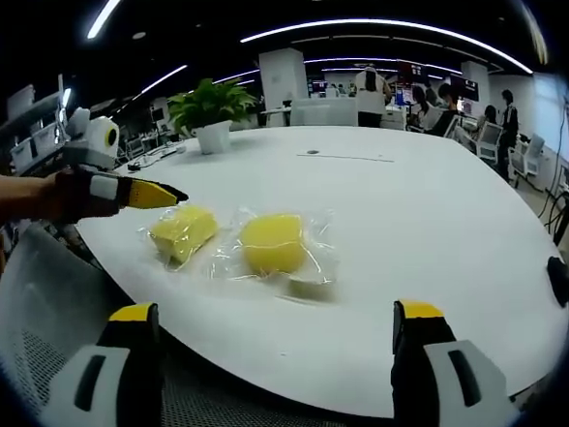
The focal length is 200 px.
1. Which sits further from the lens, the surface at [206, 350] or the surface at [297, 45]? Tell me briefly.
The surface at [297, 45] is farther.
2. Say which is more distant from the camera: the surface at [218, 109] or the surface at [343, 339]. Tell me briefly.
The surface at [218, 109] is deeper.
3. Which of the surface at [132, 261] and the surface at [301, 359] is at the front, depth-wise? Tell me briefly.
It's the surface at [301, 359].
